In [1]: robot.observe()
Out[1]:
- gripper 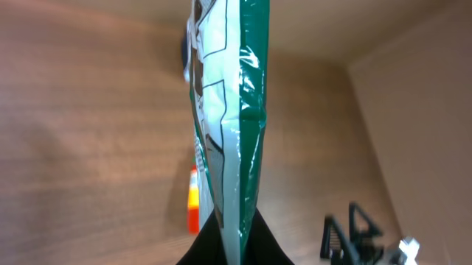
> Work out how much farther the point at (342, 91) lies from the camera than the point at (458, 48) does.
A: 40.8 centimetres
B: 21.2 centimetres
B
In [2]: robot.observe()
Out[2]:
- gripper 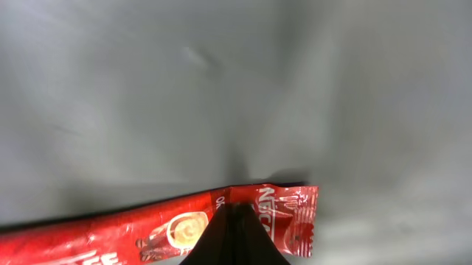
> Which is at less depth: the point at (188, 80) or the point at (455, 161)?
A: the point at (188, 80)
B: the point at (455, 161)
A
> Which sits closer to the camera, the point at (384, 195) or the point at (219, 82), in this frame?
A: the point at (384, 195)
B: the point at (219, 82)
B
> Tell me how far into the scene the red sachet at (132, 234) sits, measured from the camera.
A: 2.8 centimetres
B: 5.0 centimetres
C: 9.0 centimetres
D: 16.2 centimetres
C
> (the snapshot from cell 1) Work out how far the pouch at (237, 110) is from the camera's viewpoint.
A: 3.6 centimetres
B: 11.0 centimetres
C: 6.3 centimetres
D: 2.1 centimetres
C
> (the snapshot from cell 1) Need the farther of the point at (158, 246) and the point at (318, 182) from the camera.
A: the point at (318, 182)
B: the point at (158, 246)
A
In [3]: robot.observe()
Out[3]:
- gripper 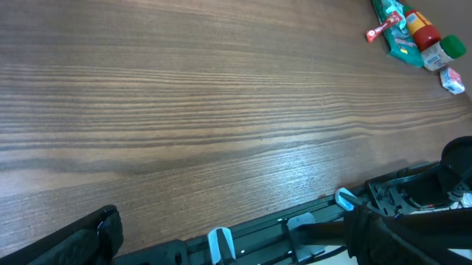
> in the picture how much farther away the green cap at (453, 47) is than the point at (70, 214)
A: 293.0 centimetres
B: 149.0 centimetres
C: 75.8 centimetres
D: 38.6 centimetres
D
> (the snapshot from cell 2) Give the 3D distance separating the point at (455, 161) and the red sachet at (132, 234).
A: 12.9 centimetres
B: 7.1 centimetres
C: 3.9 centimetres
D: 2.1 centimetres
A
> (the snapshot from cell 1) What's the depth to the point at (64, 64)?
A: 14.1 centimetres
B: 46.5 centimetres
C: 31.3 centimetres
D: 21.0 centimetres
B
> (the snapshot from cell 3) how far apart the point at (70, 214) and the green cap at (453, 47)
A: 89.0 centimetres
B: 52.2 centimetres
A
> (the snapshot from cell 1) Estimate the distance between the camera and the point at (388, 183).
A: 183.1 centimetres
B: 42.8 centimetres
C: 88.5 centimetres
C
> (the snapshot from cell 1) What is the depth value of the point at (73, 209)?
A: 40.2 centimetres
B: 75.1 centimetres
A
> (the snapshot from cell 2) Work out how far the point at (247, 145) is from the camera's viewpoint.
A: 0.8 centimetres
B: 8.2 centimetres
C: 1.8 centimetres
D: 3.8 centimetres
B
